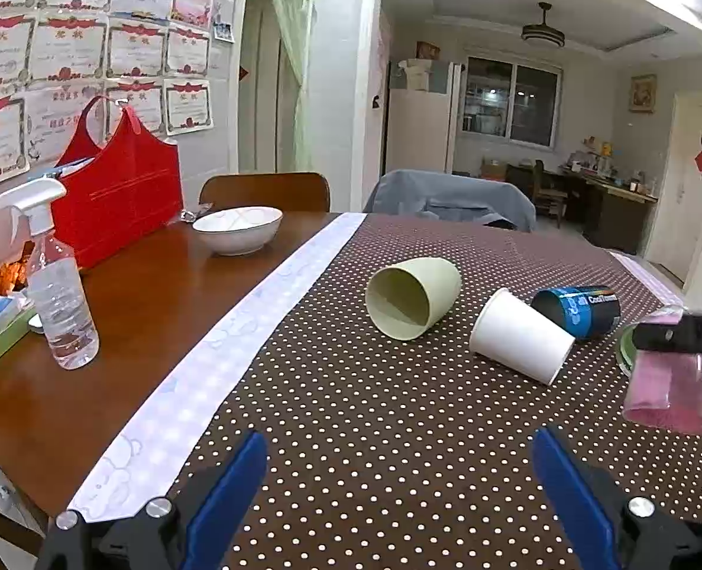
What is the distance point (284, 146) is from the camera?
230.6cm

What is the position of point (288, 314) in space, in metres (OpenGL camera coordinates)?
(-0.073, -0.033, -0.424)

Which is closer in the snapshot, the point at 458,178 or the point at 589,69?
the point at 458,178

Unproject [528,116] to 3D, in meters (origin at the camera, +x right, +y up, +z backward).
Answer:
(2.331, 2.429, -4.226)

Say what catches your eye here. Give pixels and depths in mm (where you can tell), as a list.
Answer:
- white bowl [238, 229]
- bare wooden table [146, 316]: 428 mm
- spray bottle [61, 292]
- pale green cup [413, 298]: 402 mm
- red bag [117, 198]: 668 mm
- white paper cup [519, 337]: 298 mm

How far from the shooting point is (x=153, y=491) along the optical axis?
0.198 meters

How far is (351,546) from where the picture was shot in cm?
17.1

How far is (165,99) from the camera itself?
0.997 m

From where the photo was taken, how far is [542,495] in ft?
0.620

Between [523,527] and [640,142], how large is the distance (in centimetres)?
489.5

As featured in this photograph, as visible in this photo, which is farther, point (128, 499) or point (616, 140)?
point (616, 140)

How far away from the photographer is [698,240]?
7.081ft

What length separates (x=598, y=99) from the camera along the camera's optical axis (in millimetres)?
3727

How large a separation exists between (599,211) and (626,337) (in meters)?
3.815

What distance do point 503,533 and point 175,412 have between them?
269 mm

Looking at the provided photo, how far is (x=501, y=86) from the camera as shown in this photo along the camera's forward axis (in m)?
4.169

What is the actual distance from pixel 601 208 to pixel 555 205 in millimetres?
881
